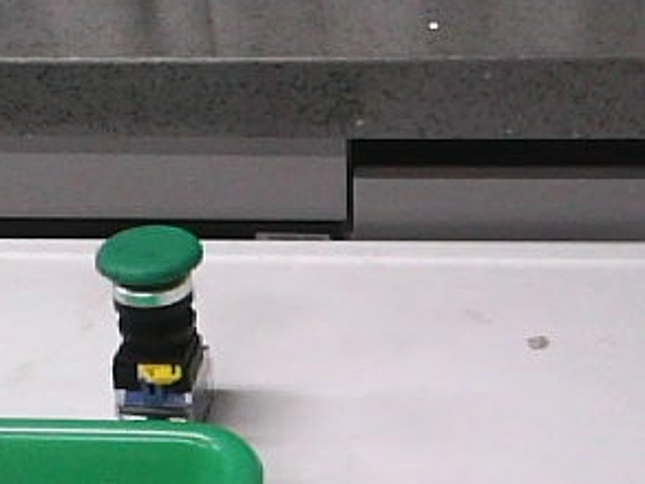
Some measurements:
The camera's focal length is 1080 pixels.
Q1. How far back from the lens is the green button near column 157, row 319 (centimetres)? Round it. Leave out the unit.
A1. 39

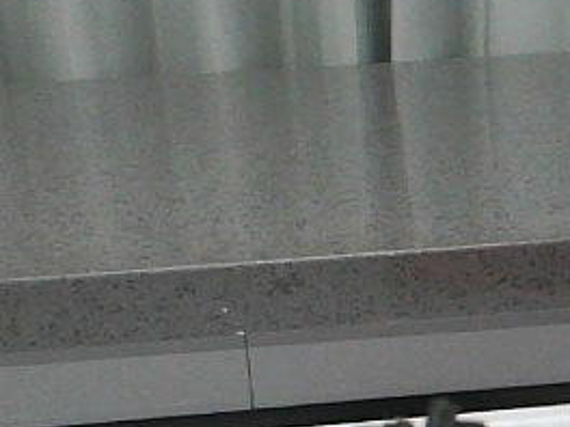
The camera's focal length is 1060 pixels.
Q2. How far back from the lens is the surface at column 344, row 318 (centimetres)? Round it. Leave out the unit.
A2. 55

